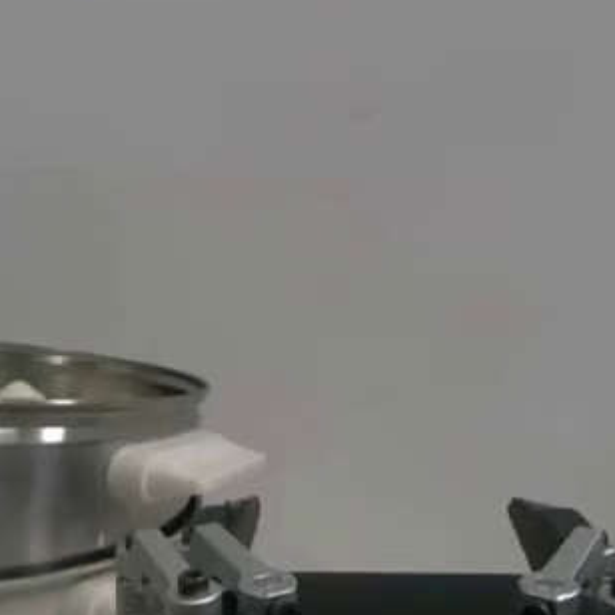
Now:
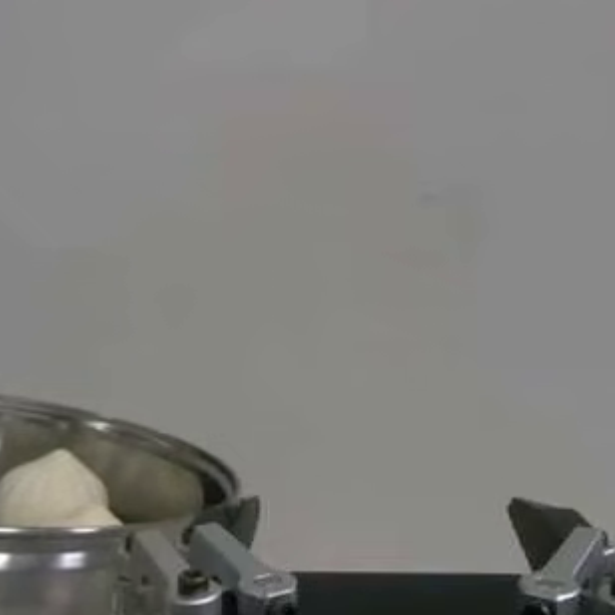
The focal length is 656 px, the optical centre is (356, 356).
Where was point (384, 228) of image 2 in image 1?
[320, 151]
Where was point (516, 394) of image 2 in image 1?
[461, 297]
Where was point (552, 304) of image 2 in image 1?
[487, 208]
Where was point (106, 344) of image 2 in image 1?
[47, 296]
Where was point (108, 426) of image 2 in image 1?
[65, 359]
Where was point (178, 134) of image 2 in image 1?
[102, 76]
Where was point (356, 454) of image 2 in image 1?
[312, 373]
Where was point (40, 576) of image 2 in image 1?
[29, 450]
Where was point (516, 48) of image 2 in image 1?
out of view
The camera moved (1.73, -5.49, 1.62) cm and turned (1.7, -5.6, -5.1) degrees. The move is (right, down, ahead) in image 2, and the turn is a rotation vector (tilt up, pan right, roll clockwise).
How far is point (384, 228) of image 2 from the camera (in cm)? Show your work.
Same point in image 1: (320, 151)
Lens distortion: small
With the camera's turn undone = (320, 151) rotated by (-1.7, 5.6, 5.1) degrees = (401, 172)
Parallax in y = 172 - 228 = -56 px
Pixels from centre = 172 - 356 = -184 px
Depth = (focal length * move down - pixels from centre * move ahead) / parallax = (656 * (-5.49) - (-184) * 1.62) / (-56) = (-3601.44 - (-298.08)) / (-56) = -3303.36 / (-56) = 59.0 cm
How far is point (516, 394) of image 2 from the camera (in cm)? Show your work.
Same point in image 1: (461, 297)
Lens distortion: small
With the camera's turn undone = (461, 297) rotated by (-1.7, 5.6, 5.1) degrees = (532, 328)
Parallax in y = 328 - 394 = -66 px
Pixels from centre = 328 - 356 = -28 px
Depth = (focal length * move down - pixels from centre * move ahead) / parallax = (656 * (-5.49) - (-28) * 1.62) / (-66) = (-3601.44 - (-45.36)) / (-66) = -3556.08 / (-66) = 53.9 cm
